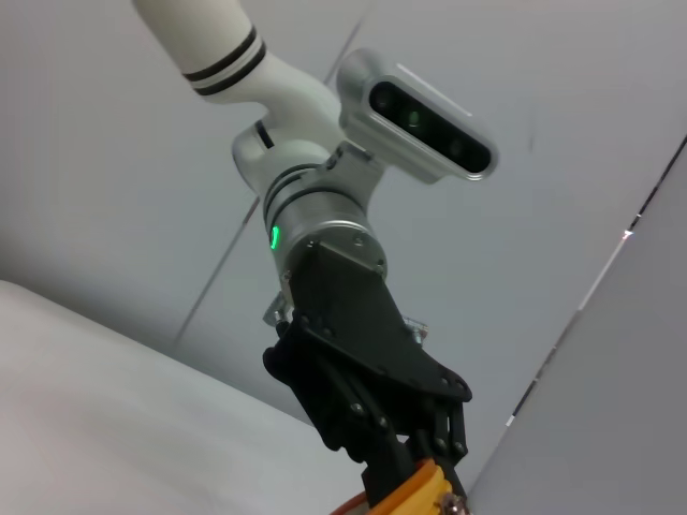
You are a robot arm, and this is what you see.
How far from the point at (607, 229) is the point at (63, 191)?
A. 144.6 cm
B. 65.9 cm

B.

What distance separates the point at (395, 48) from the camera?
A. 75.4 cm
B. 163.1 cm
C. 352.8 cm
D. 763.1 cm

A.

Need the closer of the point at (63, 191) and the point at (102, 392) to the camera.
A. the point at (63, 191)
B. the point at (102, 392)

B.

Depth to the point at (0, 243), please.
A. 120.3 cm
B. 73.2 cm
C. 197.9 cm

B.

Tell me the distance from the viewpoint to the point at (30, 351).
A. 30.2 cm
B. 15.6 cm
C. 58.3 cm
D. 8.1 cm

C.

